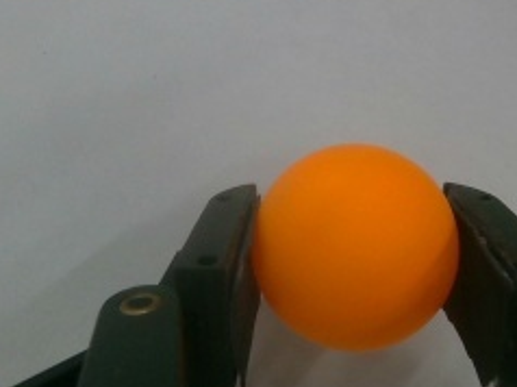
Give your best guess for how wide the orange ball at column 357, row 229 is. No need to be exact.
4 centimeters.
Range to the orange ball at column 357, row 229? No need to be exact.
8 centimeters.
